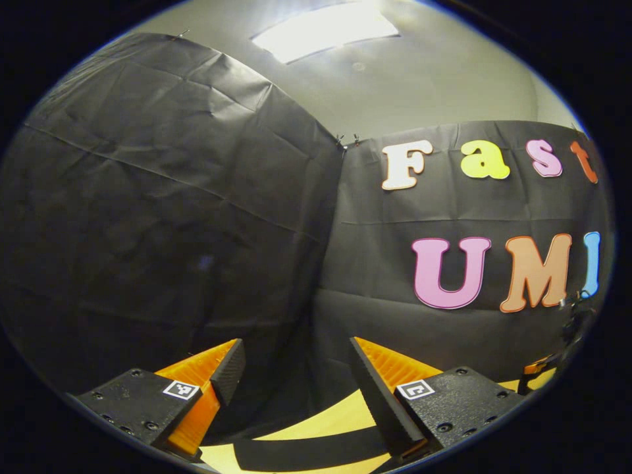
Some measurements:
Point column 259, row 109 is how far from point column 202, row 273?
Options: 69.7 cm | 226.9 cm | 125.7 cm
69.7 cm
Guess how far point column 224, row 234 is from the lens.
Options: 54.7 cm | 80.4 cm
54.7 cm
What's the depth of point column 163, row 272 in this frame?
Options: 84.1 cm | 39.0 cm
39.0 cm
Which object has the greater depth, point column 440, row 293 or point column 156, row 307?
Options: point column 156, row 307 | point column 440, row 293
point column 440, row 293
Depth of point column 202, row 273 from the viewer?
Options: 48.4 cm | 23.0 cm
48.4 cm
what depth is point column 259, row 109 at
Options: 139.5 cm | 64.5 cm
64.5 cm
